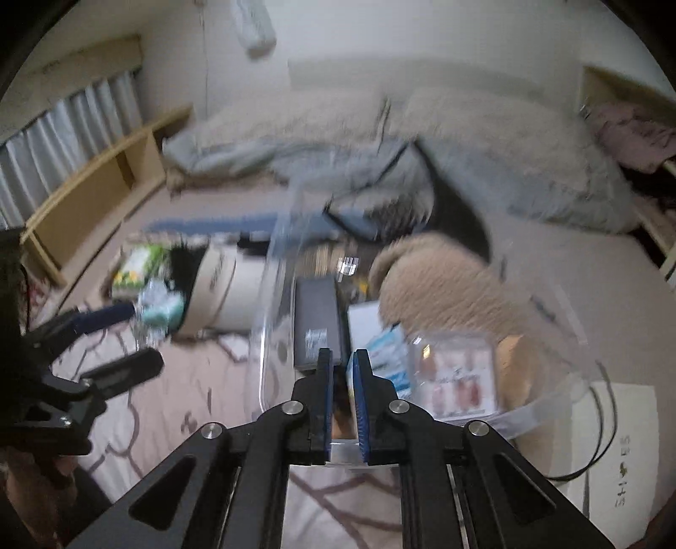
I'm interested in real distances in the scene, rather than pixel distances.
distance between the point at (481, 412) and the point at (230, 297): 38.0 centimeters
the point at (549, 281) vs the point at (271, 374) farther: The point at (549, 281)
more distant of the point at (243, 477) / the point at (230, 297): The point at (230, 297)
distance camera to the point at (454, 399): 16.9 centimeters
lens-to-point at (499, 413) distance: 15.7 centimeters
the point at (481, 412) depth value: 16.1 centimeters
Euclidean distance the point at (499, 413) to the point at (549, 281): 44.4 centimeters
